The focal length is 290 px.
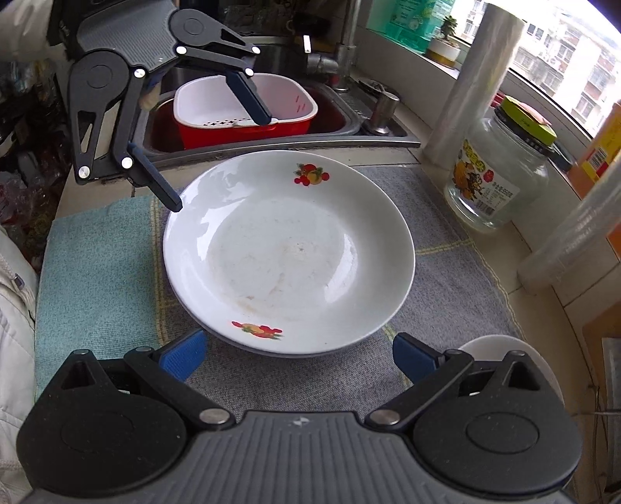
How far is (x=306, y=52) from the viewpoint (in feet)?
1.375

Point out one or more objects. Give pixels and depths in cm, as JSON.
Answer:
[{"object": "sink", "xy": [349, 120], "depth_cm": 39.5}, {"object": "white colander", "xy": [207, 100], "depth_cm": 42.5}]

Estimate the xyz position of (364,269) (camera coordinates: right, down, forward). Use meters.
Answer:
(0.050, 0.003, 0.221)

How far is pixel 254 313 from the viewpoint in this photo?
0.189 m

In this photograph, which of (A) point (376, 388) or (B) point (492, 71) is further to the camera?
(B) point (492, 71)

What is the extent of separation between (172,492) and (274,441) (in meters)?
0.022

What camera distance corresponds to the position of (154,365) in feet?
0.255

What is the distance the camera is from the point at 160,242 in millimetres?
223

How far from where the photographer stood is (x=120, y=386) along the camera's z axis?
0.272 ft

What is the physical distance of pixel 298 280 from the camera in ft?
0.695

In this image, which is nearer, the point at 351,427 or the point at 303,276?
the point at 351,427

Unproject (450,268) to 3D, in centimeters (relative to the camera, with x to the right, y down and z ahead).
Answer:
(14.7, 0.2, 25.6)

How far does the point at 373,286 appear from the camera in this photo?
20.5 centimetres

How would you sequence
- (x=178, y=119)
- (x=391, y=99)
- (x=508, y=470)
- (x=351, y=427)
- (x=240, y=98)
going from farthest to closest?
(x=391, y=99), (x=178, y=119), (x=240, y=98), (x=351, y=427), (x=508, y=470)

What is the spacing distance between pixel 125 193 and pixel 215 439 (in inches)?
11.28

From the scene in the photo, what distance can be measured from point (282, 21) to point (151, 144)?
2.307 ft

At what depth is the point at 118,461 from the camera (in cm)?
3.5

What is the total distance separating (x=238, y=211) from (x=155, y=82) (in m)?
0.130
